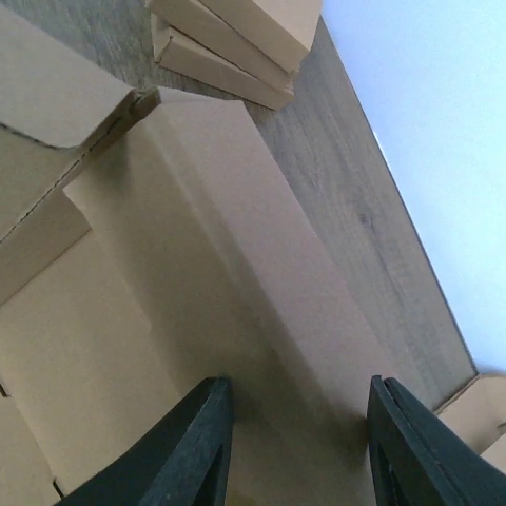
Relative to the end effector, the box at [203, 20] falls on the left.
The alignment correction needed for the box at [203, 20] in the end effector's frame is 7.8 centimeters to the left and 10.3 centimeters up.
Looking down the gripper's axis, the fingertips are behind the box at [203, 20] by 31.1 centimeters.
